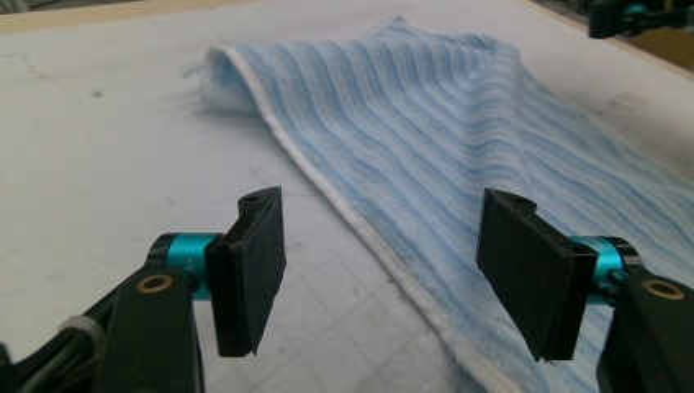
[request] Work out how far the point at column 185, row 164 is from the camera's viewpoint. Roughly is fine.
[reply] The point at column 185, row 164 appears at a camera distance of 18cm.
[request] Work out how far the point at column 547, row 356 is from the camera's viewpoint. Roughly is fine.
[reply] The point at column 547, row 356 appears at a camera distance of 7cm.
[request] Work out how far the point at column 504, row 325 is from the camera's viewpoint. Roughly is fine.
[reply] The point at column 504, row 325 appears at a camera distance of 15cm.
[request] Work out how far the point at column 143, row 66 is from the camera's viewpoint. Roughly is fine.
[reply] The point at column 143, row 66 appears at a camera distance of 24cm.
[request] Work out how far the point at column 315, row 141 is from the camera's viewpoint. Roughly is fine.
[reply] The point at column 315, row 141 appears at a camera distance of 21cm.
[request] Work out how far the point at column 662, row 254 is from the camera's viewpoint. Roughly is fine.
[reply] The point at column 662, row 254 appears at a camera distance of 20cm.
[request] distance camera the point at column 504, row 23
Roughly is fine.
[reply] The point at column 504, row 23 lies at roughly 42cm from the camera.
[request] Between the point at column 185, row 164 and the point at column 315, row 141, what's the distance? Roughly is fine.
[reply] The distance separating the point at column 185, row 164 and the point at column 315, row 141 is roughly 7cm.
